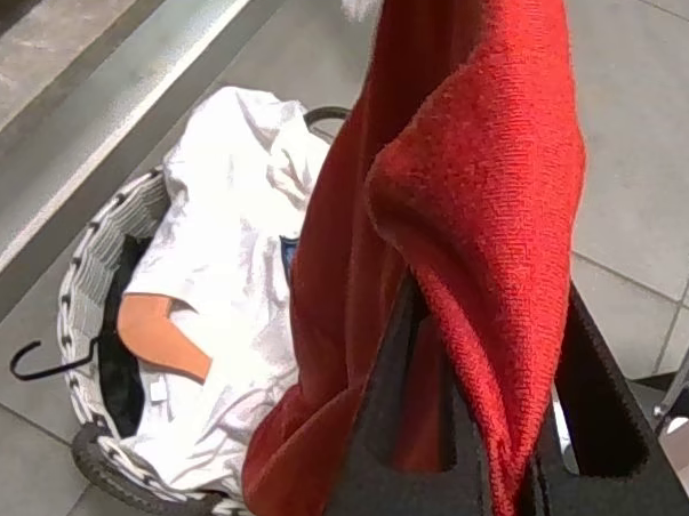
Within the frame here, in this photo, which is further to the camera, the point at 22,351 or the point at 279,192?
the point at 22,351

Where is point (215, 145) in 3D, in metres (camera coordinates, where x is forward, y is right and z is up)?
(0.775, -0.129, 0.114)

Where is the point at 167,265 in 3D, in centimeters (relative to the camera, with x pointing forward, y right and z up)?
(74.1, -16.9, -0.8)

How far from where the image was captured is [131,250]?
2.621ft

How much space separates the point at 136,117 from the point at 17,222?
9.24 inches

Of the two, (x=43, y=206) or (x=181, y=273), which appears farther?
(x=43, y=206)

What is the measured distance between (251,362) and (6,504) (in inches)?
18.65

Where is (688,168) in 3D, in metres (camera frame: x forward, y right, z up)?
(1.244, 0.600, 0.157)

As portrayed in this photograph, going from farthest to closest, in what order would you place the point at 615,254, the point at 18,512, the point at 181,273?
the point at 615,254
the point at 18,512
the point at 181,273

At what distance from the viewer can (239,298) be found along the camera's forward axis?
73.4 cm

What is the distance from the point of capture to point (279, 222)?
0.757 m

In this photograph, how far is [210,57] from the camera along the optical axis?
49.08 inches

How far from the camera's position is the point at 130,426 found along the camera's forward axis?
0.722 m

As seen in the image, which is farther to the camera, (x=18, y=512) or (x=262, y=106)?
(x=18, y=512)

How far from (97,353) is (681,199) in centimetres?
95.9

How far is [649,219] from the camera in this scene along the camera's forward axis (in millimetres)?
1193

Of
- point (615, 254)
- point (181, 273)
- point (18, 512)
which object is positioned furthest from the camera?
point (615, 254)

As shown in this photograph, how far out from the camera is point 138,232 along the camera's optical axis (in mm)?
801

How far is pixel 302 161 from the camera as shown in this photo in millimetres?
752

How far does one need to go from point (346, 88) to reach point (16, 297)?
0.623 meters

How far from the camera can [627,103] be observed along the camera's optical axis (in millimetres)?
1310

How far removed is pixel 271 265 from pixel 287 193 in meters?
0.077

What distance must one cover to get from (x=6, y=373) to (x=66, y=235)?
21.1 centimetres
